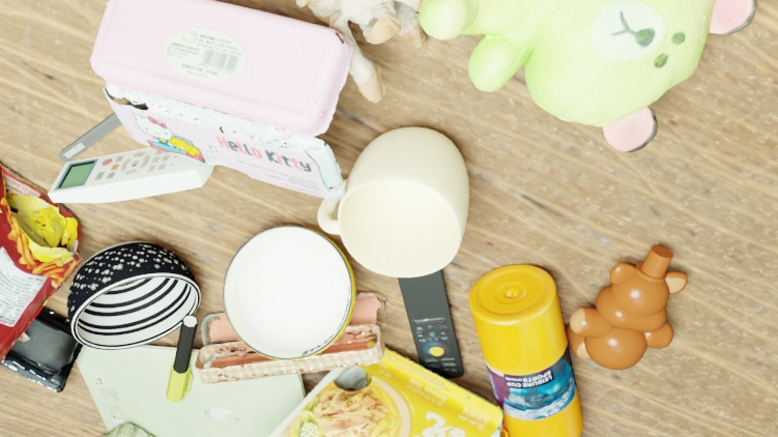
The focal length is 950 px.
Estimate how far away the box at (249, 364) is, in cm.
89.6
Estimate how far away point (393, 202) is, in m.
0.707
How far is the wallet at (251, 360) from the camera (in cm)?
95.0
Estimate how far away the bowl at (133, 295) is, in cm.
87.5
